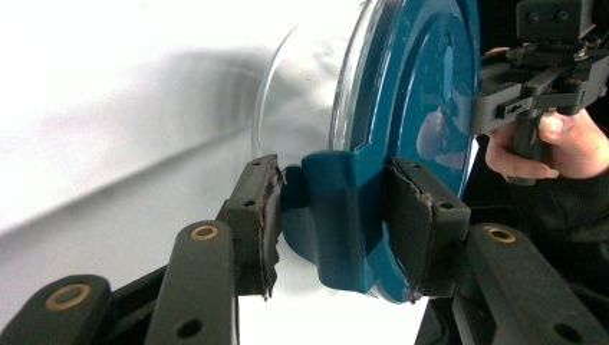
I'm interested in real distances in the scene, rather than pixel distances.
est. distance point (186, 131) to point (135, 275): 2.7 in
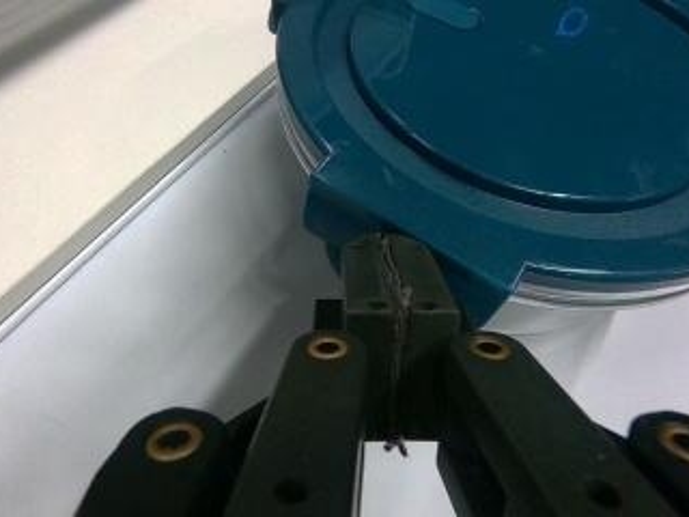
est. distance point (412, 362) to point (483, 453): 0.7 in
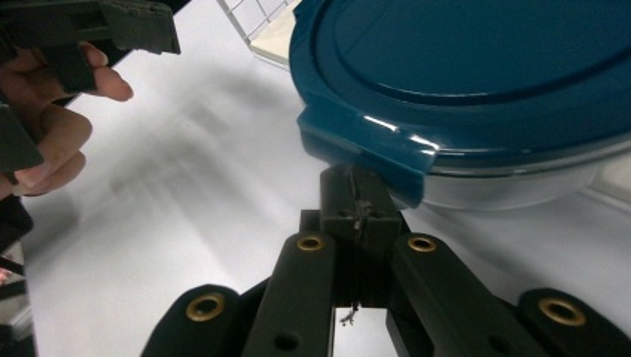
est. distance point (433, 247) to point (58, 87): 8.8 in
